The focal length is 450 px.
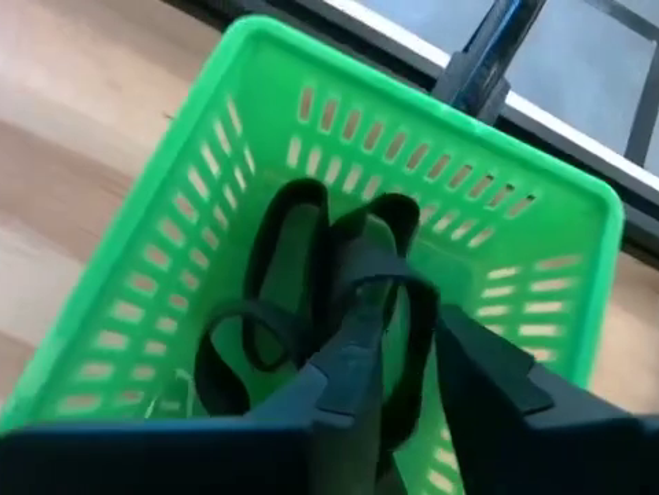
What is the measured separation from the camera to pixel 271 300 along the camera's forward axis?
0.14 meters

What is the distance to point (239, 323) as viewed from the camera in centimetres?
14.5

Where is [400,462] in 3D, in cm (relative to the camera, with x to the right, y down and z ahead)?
(2.3, 6.9, 14.0)

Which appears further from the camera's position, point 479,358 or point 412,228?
point 412,228

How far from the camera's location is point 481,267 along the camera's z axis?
0.16 metres

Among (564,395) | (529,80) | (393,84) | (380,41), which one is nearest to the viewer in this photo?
(564,395)

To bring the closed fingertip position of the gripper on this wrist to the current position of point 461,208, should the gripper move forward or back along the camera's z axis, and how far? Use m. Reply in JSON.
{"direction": "forward", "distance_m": 0.035}

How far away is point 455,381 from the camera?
0.08m

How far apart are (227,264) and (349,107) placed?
0.211 feet

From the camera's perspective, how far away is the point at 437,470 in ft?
0.44

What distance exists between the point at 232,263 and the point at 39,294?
58 mm

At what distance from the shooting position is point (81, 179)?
155 millimetres

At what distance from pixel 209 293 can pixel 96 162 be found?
5.9 centimetres

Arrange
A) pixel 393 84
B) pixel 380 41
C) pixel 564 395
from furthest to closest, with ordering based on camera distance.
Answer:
pixel 380 41, pixel 393 84, pixel 564 395

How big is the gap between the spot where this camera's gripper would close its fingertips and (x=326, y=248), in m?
0.05

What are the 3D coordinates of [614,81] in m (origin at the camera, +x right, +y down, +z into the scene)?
(0.904, -0.527, 1.328)

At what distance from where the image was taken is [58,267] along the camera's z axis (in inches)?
5.79

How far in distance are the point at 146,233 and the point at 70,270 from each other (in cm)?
6.3

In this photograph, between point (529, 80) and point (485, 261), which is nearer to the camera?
point (485, 261)

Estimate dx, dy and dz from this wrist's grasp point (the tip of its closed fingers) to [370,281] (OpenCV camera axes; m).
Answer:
(-0.010, -0.009, 0.019)

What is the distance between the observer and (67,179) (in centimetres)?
15.4

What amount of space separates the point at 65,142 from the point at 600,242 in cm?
16.9

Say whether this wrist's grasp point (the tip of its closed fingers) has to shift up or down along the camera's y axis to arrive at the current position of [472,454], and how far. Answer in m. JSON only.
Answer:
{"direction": "down", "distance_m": 0.017}

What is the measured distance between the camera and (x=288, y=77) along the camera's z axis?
11.7 centimetres

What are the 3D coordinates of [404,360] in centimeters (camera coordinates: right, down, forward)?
(2.3, 3.5, 13.5)

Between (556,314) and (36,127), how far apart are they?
0.17m
